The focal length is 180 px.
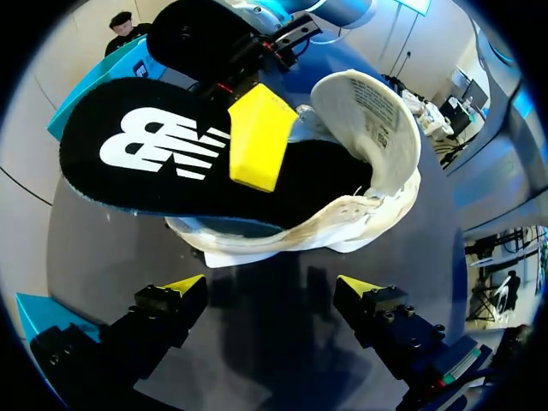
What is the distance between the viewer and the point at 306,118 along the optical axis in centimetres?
12.0

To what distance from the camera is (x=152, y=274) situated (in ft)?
0.59

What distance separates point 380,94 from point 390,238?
0.20 meters

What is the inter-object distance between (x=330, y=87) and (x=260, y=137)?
2.36 inches

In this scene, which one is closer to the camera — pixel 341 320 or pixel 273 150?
pixel 273 150

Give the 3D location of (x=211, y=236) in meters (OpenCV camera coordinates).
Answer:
(-0.040, 0.018, 0.114)

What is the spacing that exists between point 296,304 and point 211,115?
0.19 meters

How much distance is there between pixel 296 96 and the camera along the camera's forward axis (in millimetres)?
288

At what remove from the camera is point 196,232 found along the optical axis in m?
0.11

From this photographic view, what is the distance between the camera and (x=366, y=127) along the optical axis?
9.5cm

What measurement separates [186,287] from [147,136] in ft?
0.23

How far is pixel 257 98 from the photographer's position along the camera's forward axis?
2.37 inches

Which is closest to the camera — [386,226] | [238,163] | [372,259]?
[238,163]

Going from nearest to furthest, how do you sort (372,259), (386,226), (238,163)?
(238,163) < (386,226) < (372,259)

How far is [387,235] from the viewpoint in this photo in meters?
0.20

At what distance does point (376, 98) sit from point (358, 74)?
0.050 feet

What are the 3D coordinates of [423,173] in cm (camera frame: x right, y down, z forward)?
(28.0, -6.7, 24.3)

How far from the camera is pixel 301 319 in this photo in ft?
0.57

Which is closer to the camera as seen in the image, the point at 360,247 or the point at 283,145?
the point at 283,145

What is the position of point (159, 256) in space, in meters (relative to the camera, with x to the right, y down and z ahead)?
(-0.140, 0.058, 0.189)

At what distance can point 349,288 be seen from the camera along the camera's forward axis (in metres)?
0.09

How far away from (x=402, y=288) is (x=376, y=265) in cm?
5.9

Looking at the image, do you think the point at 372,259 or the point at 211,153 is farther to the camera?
the point at 372,259
